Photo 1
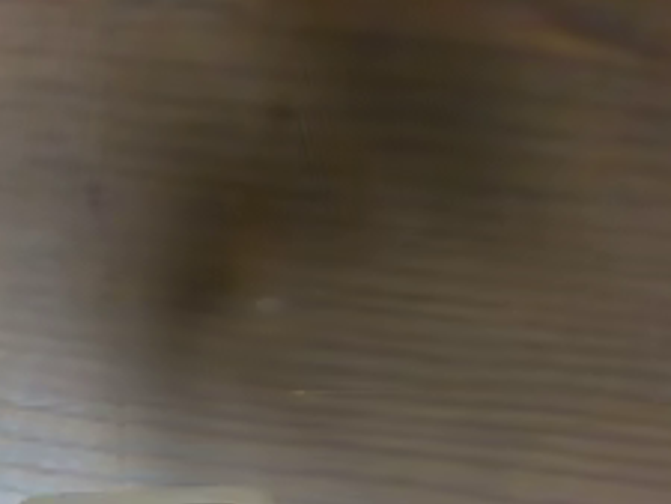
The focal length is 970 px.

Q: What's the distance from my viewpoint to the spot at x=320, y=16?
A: Approximately 18.7 cm
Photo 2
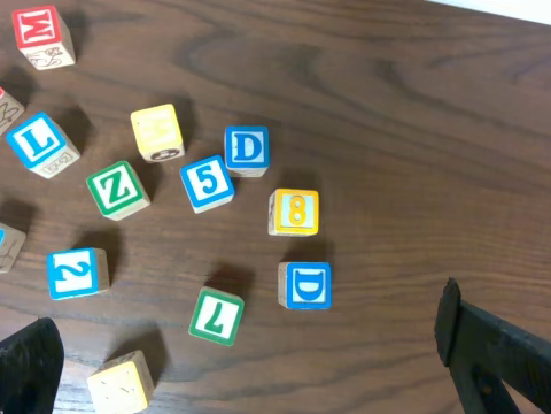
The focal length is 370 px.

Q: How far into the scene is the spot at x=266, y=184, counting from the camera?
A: Approximately 29.2 cm
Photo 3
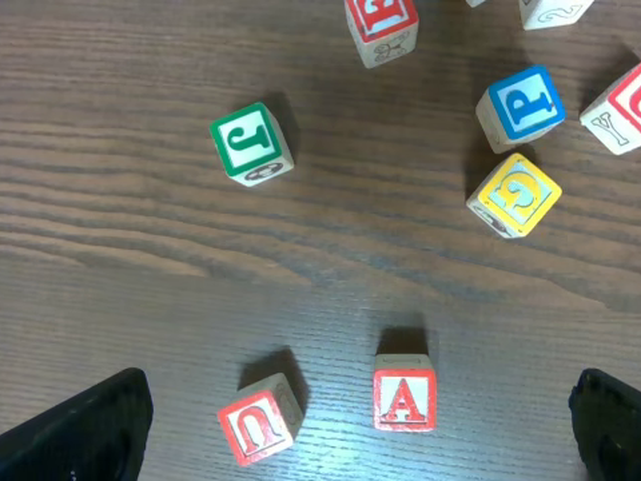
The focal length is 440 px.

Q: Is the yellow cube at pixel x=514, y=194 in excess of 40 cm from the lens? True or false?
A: False
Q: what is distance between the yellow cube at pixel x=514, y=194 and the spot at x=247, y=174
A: Approximately 13.1 cm
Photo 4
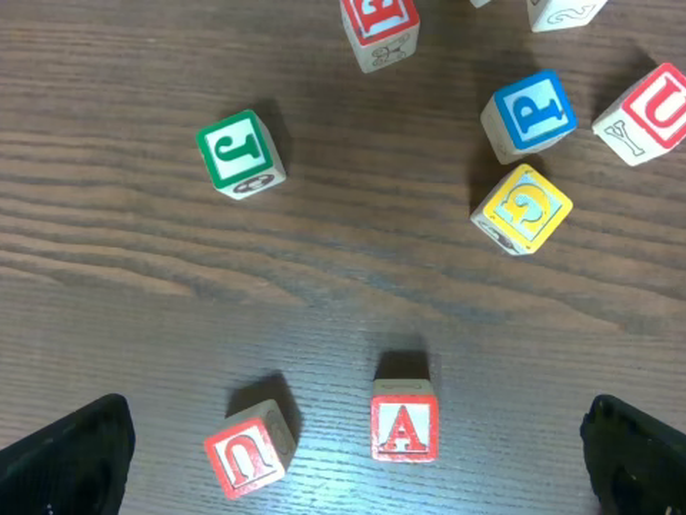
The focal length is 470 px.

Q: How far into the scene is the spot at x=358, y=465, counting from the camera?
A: Approximately 23.8 cm
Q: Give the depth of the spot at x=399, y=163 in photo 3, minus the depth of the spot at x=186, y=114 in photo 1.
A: 5.7 cm
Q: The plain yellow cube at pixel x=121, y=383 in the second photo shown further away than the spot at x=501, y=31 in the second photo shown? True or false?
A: False
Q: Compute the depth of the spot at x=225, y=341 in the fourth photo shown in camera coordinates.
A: Approximately 24.5 cm
